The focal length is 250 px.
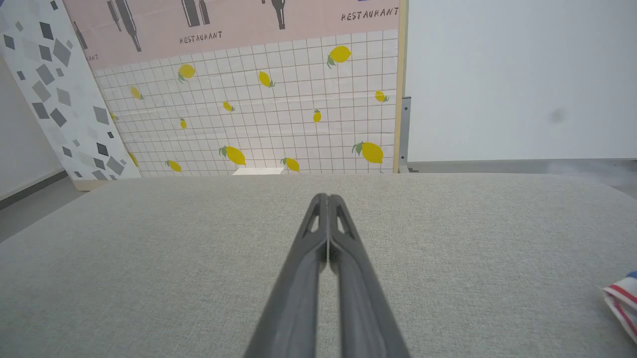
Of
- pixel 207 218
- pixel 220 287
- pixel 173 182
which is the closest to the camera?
pixel 220 287

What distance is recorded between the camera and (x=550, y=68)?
0.88 m

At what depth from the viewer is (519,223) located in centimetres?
29.8

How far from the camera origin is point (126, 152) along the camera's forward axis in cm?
119.2

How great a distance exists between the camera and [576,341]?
177mm

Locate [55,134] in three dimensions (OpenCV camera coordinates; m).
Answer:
(-1.390, -0.226, 1.234)

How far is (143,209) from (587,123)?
149.3cm

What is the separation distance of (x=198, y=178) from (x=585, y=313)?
60.0 centimetres

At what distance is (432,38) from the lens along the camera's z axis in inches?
35.53

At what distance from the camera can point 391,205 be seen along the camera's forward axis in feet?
1.17

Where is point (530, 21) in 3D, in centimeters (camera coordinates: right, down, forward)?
(74.0, -54.8, 82.2)

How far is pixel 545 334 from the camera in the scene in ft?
0.60

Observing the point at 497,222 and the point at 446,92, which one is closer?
the point at 497,222

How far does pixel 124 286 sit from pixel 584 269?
1.597 ft

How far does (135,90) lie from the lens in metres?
1.02

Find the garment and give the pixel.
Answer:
(622, 303)

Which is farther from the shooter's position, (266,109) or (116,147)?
(116,147)

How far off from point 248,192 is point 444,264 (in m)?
0.32
